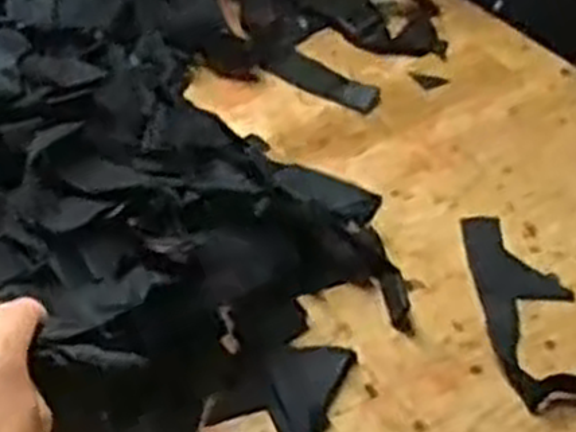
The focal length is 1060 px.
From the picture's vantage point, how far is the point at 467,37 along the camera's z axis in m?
0.897

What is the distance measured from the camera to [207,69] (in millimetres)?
847

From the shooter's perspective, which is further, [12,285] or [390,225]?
[390,225]

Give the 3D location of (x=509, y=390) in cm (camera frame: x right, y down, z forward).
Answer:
(13.3, 10.7, 66.5)

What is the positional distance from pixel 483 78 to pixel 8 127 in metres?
0.402

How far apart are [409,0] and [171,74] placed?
0.739 ft

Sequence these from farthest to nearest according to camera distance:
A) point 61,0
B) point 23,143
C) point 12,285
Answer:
point 61,0 > point 23,143 > point 12,285

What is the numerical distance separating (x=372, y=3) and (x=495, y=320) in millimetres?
325

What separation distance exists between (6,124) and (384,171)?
0.291m

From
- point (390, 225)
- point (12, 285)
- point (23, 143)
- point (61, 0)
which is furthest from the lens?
point (61, 0)

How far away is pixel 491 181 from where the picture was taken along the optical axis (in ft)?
2.582

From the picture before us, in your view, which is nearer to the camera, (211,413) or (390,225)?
(211,413)

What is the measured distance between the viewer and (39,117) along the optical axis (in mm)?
633

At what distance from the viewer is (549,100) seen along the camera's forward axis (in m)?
0.847

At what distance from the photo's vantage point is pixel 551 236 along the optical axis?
757 mm

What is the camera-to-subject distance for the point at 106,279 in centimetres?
59.1

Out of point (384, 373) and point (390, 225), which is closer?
point (384, 373)

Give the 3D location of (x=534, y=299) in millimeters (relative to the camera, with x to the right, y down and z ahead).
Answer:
(158, 55, 718)

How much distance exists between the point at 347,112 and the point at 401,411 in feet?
0.867

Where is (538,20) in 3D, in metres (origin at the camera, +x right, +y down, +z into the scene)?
(0.263, -0.208, 1.191)

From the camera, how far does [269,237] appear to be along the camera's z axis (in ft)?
2.223

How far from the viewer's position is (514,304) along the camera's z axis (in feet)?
2.349

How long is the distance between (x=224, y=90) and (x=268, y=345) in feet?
0.822
